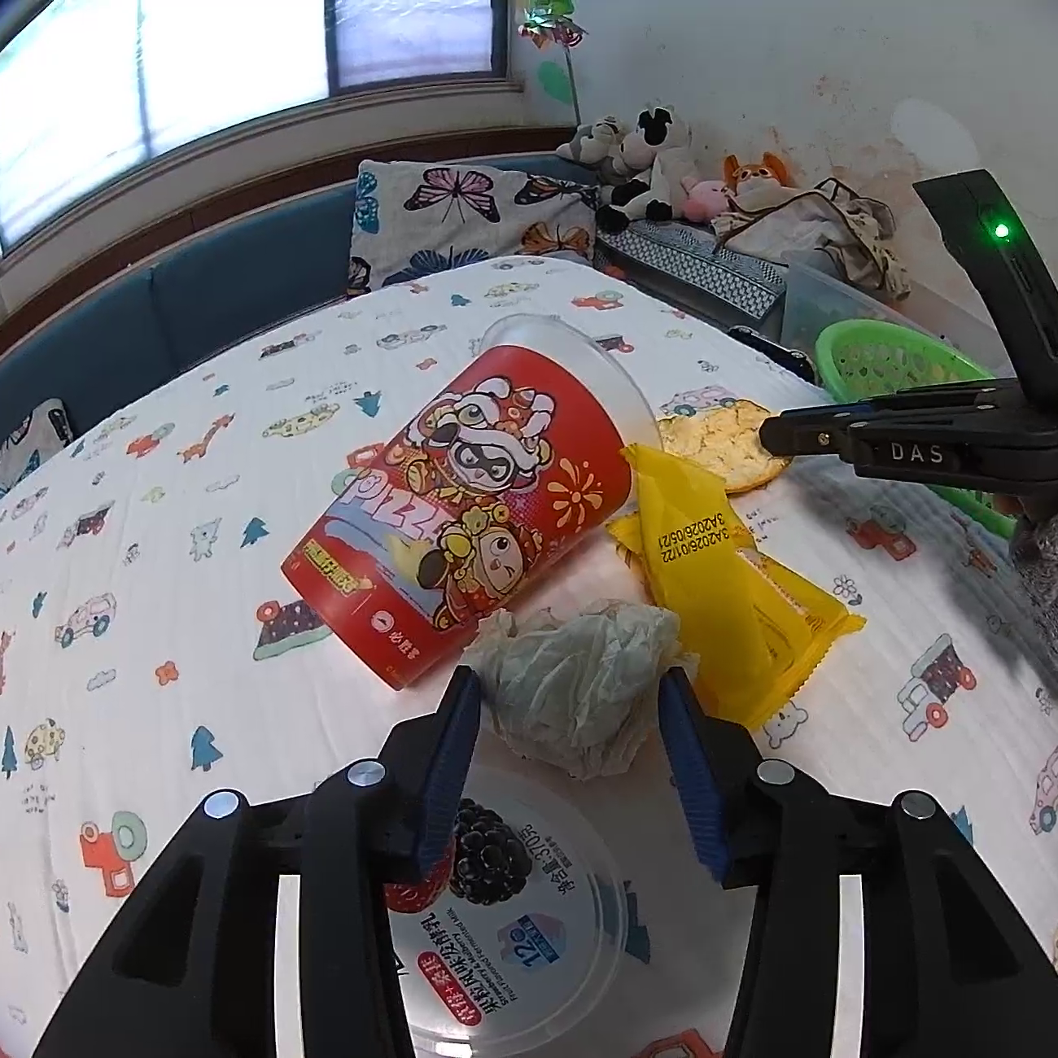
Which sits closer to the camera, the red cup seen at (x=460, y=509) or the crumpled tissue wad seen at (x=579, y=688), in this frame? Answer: The crumpled tissue wad.
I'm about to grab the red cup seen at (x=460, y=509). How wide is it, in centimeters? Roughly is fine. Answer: About 6 centimeters.
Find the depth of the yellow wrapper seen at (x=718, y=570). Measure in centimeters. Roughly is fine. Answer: About 13 centimeters.
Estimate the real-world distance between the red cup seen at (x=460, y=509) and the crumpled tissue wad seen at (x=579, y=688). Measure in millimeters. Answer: About 60 millimeters.
